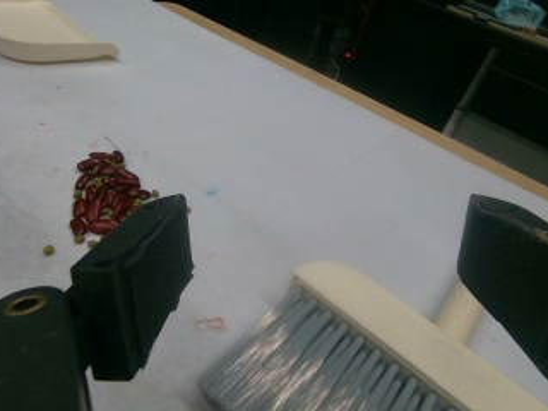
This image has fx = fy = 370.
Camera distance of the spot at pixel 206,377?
About 164 mm.

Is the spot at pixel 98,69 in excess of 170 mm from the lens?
Yep.

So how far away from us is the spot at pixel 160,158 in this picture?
About 281 mm.

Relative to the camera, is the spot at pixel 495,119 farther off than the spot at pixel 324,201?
Yep.

